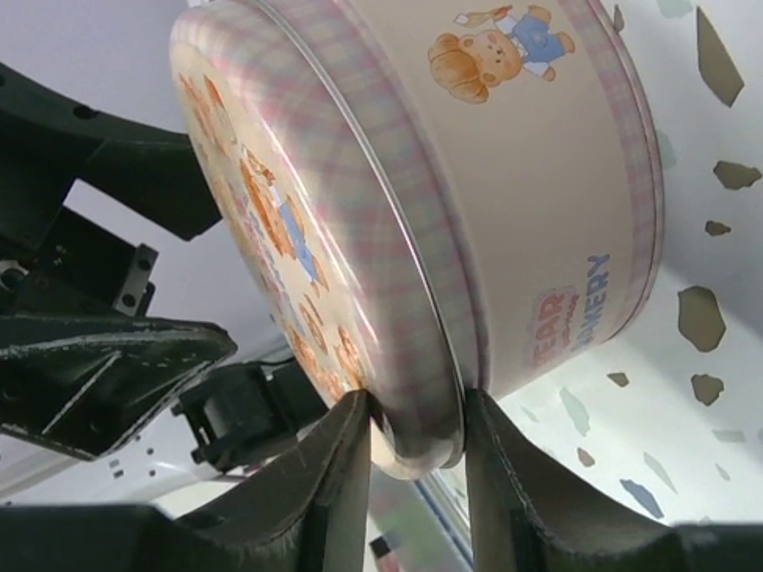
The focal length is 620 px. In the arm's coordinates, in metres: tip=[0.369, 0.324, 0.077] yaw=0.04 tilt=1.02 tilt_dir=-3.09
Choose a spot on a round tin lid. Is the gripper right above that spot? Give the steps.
Round tin lid: pixel (323, 240)
Spot straight below the gripper: (627, 295)
Gap right in the picture: about -0.011 m
Gap up in the picture: about 0.049 m
Picture right, in the arm's axes = (cos(yaw), sin(yaw)) = (cos(0.04), sin(0.04)) = (0.999, 0.040)
Picture up, in the arm's axes = (-sin(yaw), cos(yaw)) = (-0.040, 0.999)
Move = gap right * picture right + gap up * picture up = -0.011 * (0.999, 0.040) + 0.049 * (-0.040, 0.999) = (-0.013, 0.049) m
Goal = tip + move = (0.369, 0.324) + (-0.013, 0.049) = (0.356, 0.373) m
Length of the move = sqrt((-0.013)^2 + 0.049^2) = 0.051 m
Lined up (within 0.02 m)? 0.051 >= 0.02, so no
